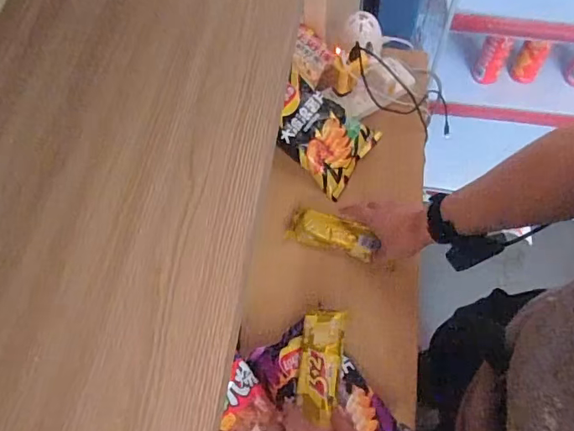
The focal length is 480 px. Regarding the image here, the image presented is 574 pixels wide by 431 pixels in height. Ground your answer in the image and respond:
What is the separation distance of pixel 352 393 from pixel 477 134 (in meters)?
0.857

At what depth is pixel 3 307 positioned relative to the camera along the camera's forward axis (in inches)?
15.34

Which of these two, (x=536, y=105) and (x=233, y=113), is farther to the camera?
(x=536, y=105)

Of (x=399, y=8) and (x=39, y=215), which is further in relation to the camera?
(x=399, y=8)

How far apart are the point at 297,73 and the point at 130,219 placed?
462 millimetres

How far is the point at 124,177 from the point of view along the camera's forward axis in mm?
430

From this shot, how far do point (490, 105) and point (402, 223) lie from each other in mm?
718

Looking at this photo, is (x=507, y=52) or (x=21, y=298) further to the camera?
(x=507, y=52)

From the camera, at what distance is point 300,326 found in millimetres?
664

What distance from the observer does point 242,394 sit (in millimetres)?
605

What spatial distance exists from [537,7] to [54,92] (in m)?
1.155

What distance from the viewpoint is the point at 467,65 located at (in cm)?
116.7

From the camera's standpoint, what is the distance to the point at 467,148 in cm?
124.7

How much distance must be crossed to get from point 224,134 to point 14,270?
7.94 inches

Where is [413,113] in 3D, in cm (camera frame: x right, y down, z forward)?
(21.6, -17.5, 80.4)

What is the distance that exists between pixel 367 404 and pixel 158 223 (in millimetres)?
358

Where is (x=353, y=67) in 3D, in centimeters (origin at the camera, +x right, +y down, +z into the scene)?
(10.7, -23.6, 75.8)

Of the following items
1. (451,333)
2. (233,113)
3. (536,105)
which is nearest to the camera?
(233,113)

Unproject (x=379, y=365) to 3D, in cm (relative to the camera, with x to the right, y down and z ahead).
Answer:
(12.9, 20.6, 66.4)

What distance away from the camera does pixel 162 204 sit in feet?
1.356

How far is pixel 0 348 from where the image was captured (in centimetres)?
37.3

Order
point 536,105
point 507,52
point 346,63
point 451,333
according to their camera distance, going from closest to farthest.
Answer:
point 451,333, point 346,63, point 507,52, point 536,105

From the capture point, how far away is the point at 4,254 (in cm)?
40.9
